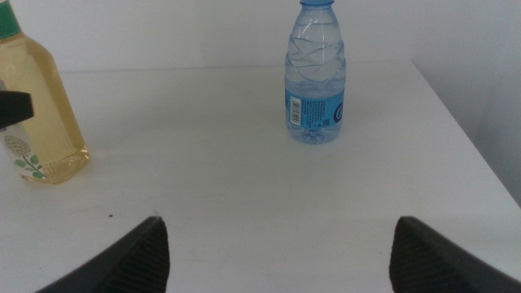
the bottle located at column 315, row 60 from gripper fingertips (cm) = 27.5
